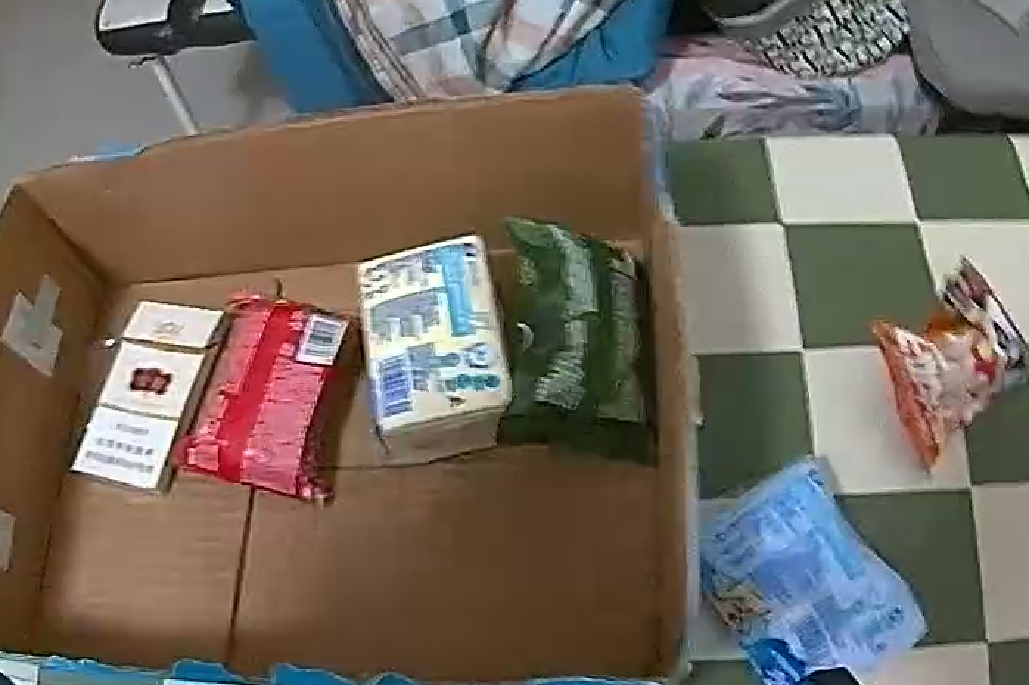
**How wide is the box at pixel 434,335, so I know how far to open the claw? In mm, please. Digits only.**
62

**Quick question, how long is the box at pixel 434,335? In mm, please. Digits only.**
100

